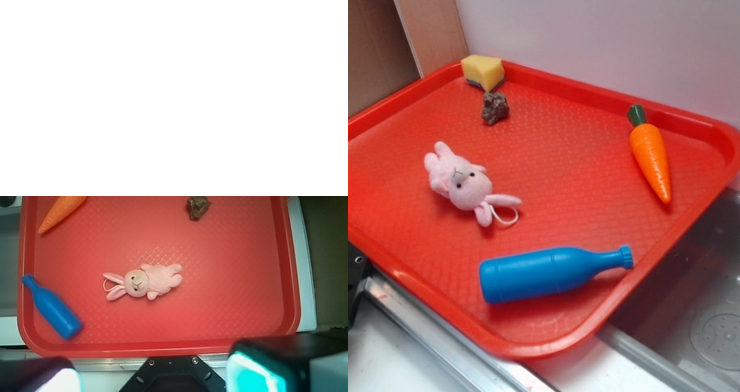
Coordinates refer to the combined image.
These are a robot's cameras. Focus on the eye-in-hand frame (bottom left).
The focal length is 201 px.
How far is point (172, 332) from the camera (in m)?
0.30
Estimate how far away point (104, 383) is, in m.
0.29
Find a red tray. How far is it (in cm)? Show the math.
Location: (239, 271)
Edges: (18, 261), (293, 251)
Size in pixels = sqrt((293 - 18)^2 + (261 - 251)^2) = 275 px
Physical size: about 41.8 cm
Distance = focal length * physical size / size in pixels = 201 * 41.8 / 275 = 30.6 cm
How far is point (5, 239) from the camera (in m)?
0.30
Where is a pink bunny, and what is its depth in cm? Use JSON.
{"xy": [143, 282], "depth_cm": 27.2}
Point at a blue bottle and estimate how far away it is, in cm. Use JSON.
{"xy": [51, 308], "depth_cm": 27.0}
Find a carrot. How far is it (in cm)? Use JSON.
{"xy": [66, 200], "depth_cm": 29.1}
